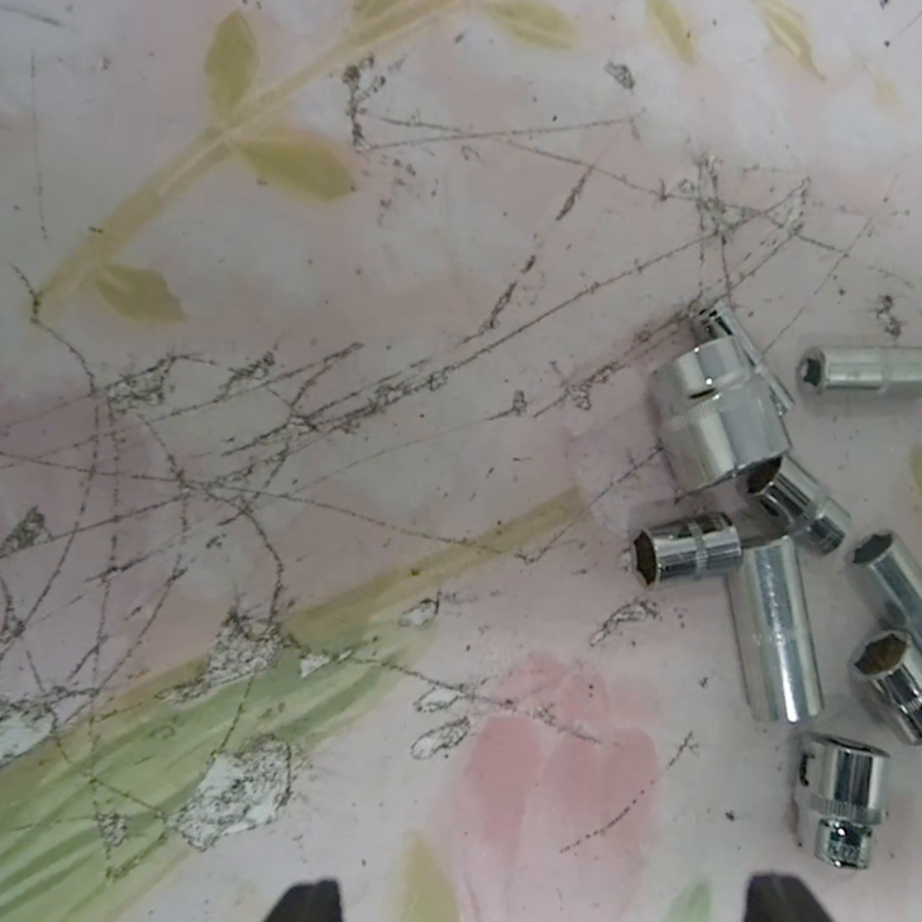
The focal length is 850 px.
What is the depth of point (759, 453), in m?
0.215
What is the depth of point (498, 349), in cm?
22.9
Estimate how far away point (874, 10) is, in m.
0.282
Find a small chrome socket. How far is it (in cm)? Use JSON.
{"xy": [689, 549], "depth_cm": 22.5}
